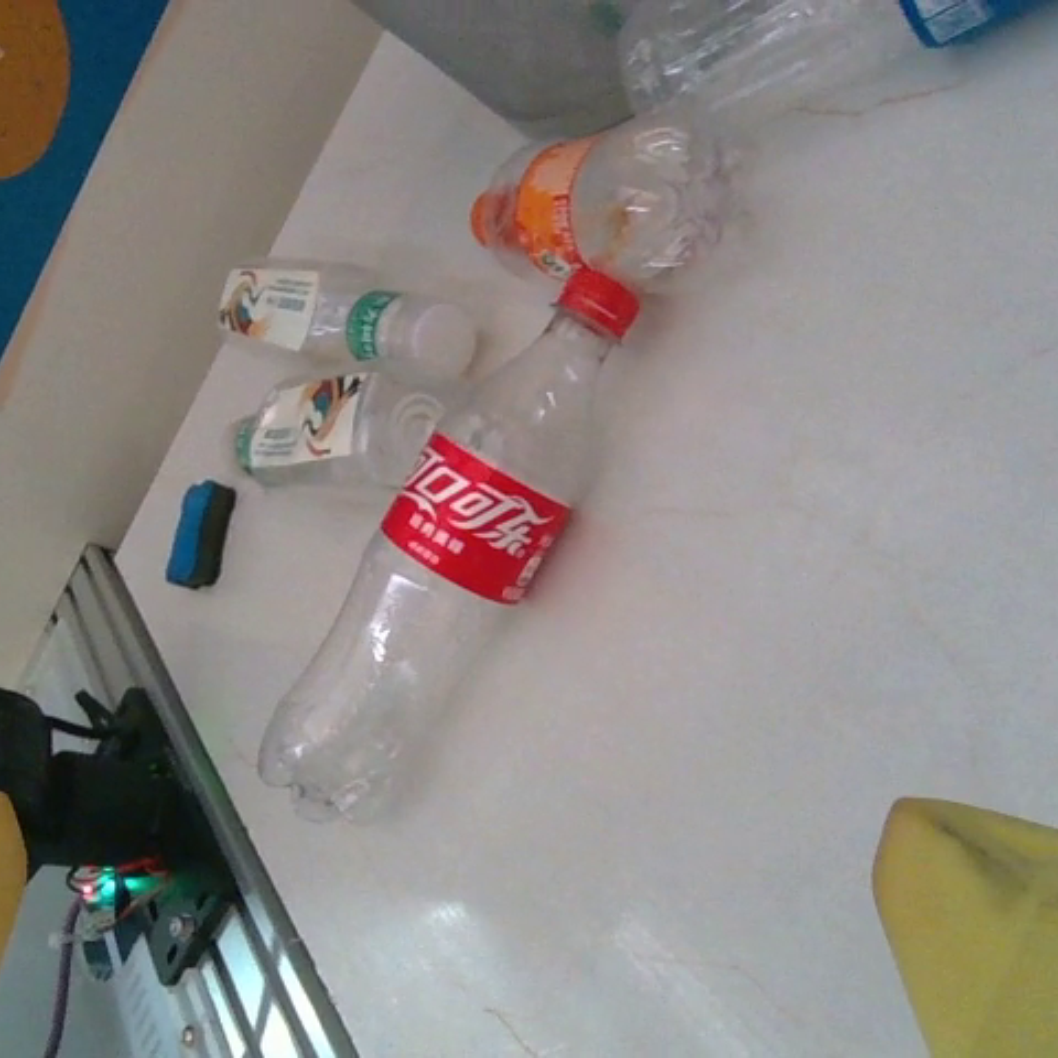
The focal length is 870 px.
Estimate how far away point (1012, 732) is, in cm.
22.0
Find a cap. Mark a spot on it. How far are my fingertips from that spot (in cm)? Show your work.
Where the fingertips would meet: at (448, 838), depth ~ 9.4 cm
Cap: at (596, 296), depth ~ 32.5 cm
Ahead = object depth - fingertip depth = 32.5 - 9.4 = 23.1 cm
Right of the fingertips ~ 5.9 cm
Down from the fingertips ~ -12.1 cm
Straight-line distance = sqrt(ahead**2 + right**2 + down**2) = sqrt(23.1**2 + 5.9**2 + (-12.1)**2) = 26.7 cm
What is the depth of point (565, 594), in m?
0.344
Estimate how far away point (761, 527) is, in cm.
29.1
